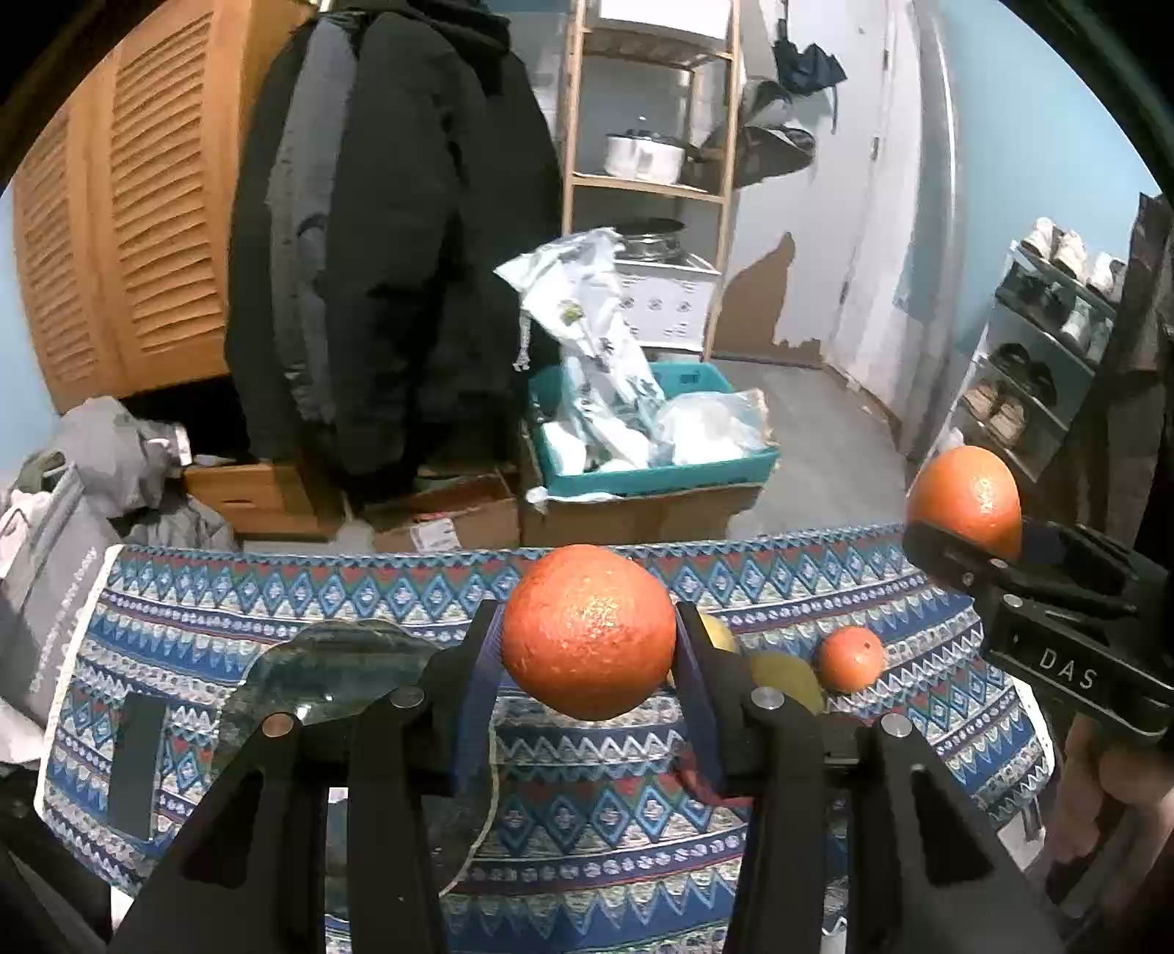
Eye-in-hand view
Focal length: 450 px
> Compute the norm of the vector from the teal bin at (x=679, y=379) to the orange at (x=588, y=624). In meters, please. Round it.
About 0.78 m.
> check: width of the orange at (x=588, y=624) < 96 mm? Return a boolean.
true
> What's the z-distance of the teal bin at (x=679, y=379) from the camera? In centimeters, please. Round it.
I'd estimate 81 cm.
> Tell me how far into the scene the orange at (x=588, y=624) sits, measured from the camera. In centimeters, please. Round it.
Approximately 10 cm.
